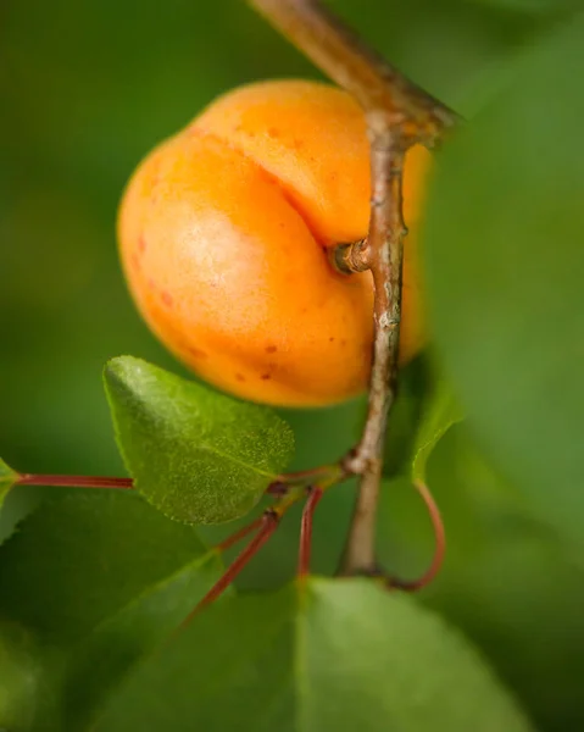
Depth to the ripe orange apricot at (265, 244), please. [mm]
The camera is 166 mm from the ripe orange apricot at (265, 244).
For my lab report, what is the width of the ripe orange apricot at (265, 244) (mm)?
That'd be about 43 mm.
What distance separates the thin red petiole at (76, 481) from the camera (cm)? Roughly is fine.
18 cm, roughly.
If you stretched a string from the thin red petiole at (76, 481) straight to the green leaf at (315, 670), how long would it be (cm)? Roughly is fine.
roughly 5 cm
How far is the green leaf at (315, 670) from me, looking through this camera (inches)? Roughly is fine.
Estimated at 6 in.
